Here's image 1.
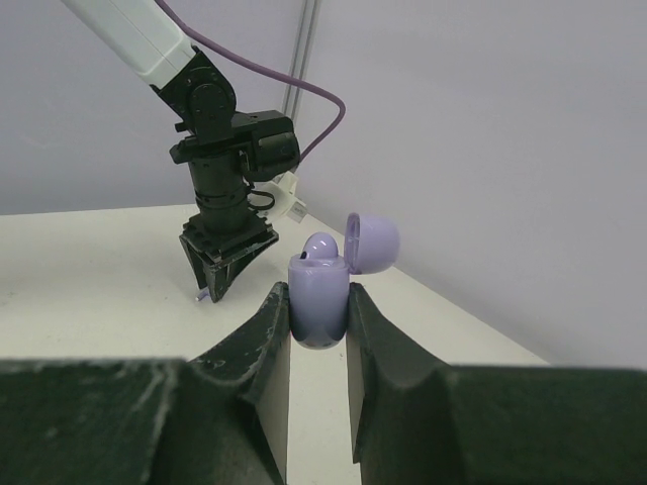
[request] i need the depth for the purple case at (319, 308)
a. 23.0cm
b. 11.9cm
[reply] b. 11.9cm
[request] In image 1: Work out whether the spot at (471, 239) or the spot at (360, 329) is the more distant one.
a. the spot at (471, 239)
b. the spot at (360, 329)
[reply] a. the spot at (471, 239)
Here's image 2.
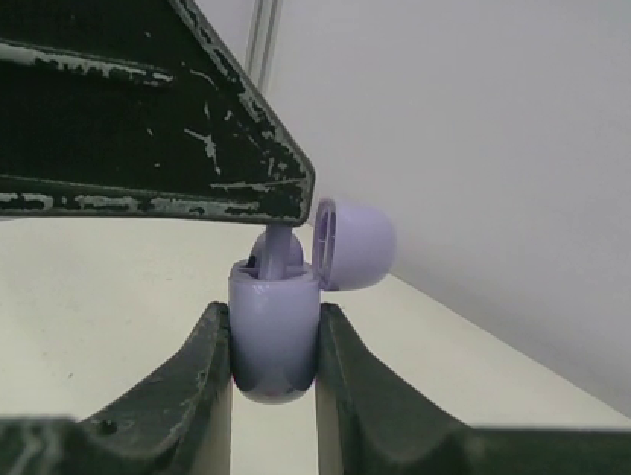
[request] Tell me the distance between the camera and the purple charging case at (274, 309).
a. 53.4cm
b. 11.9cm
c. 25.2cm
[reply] b. 11.9cm
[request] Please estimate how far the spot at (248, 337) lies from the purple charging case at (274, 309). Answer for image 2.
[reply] 0.8cm.
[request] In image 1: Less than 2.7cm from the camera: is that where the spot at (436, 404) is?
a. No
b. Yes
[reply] a. No
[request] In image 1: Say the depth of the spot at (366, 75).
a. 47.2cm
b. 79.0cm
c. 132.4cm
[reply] b. 79.0cm
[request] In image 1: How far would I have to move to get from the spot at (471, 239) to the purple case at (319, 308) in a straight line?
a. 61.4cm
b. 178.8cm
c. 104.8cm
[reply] a. 61.4cm
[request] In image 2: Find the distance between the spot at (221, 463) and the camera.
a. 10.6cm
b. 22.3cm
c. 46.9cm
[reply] a. 10.6cm
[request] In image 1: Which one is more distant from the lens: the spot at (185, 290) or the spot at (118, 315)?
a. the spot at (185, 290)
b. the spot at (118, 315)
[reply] a. the spot at (185, 290)
